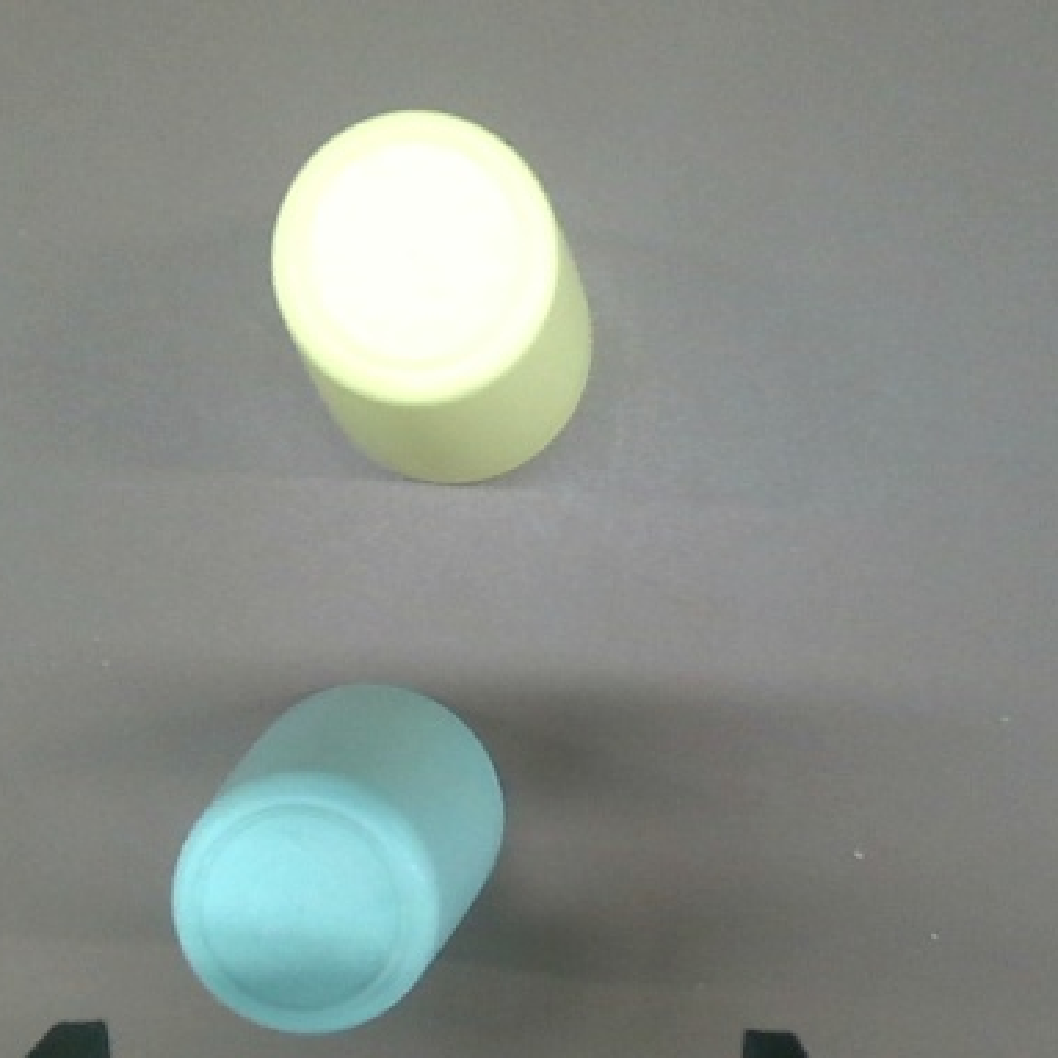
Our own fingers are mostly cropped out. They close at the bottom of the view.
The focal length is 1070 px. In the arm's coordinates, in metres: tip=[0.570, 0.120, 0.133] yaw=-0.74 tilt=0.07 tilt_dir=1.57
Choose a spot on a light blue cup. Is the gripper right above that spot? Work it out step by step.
Light blue cup: pixel (343, 849)
Where the gripper would land: (474, 897)
Offset right in the image ≈ -0.025 m
Offset up in the image ≈ 0.020 m
Image right, in the arm's axes = (cos(yaw), sin(yaw)) = (cos(-0.74), sin(-0.74)) = (0.738, -0.674)
Image up, in the arm's axes = (-sin(yaw), cos(yaw)) = (0.674, 0.738)
Move = offset right × image right + offset up × image up = -0.025 × (0.738, -0.674) + 0.020 × (0.674, 0.738) = (-0.005, 0.032) m
New position = tip + move = (0.570, 0.120) + (-0.005, 0.032) = (0.565, 0.152) m
Length of the move = √((-0.005)² + 0.032²) = 0.032 m
Lined up (within 0.02 m)? 0.032 ≥ 0.02, so no
